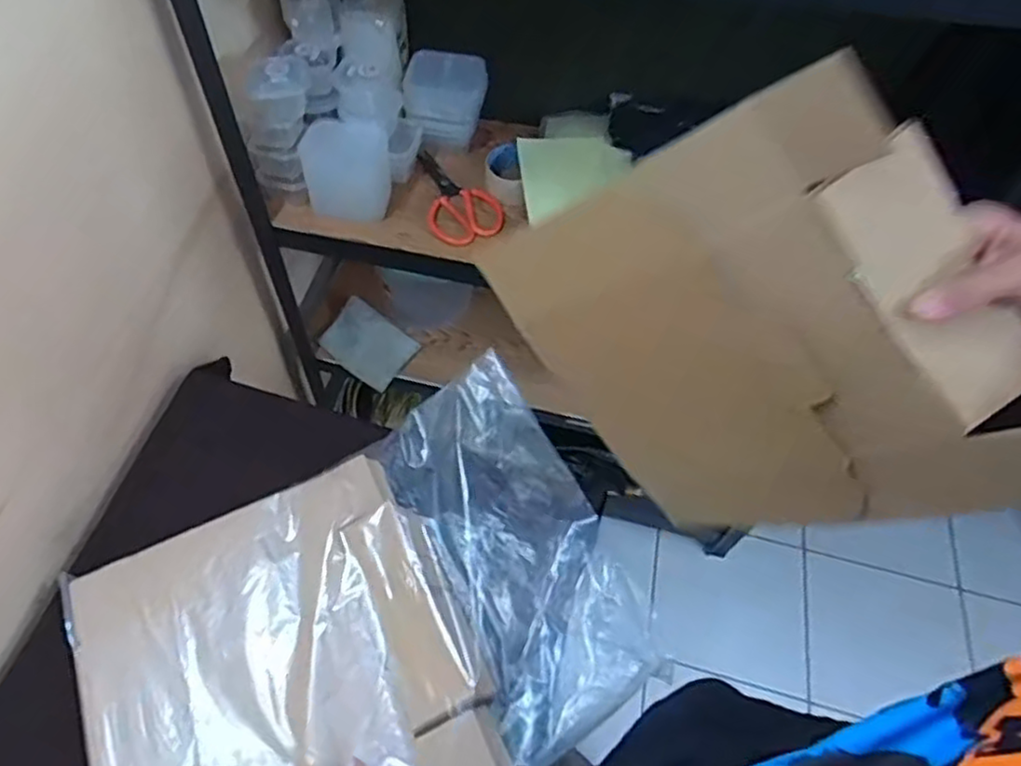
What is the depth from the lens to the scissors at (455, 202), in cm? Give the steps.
Opposite edges: (417, 162), (506, 223)
Actual span across the line of sight ≈ 15.8 cm
Span in pixels = √((506 − 417)² + (223 − 162)²) = 108 px
Focal length ≈ 690 px
Distance from the camera = focal length × actual span ÷ span in pixels = 690 × 15.8 ÷ 108 = 100.9 cm
